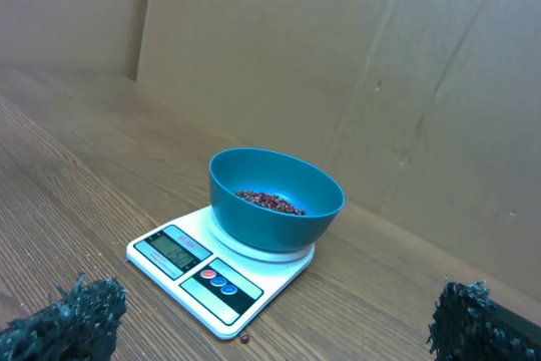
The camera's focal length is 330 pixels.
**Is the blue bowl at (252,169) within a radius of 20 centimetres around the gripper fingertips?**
Nope

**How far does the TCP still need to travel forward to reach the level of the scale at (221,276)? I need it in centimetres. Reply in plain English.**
For the fingertips to be even with the scale at (221,276), the arm must advance 19.4 centimetres.

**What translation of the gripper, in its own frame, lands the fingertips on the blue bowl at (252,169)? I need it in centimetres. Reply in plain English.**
In the end effector's own frame, reaching the blue bowl at (252,169) takes a move of 4.5 centimetres to the left, 11.0 centimetres down and 35.5 centimetres forward.

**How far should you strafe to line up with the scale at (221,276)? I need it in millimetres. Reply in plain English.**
The off-center distance of the scale at (221,276) from the gripper centerline is 65 millimetres to the left.

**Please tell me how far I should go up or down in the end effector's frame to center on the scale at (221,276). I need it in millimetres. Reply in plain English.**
The up/down move of the end effector in its own frame that lines it up with the scale at (221,276) is 162 millimetres down.

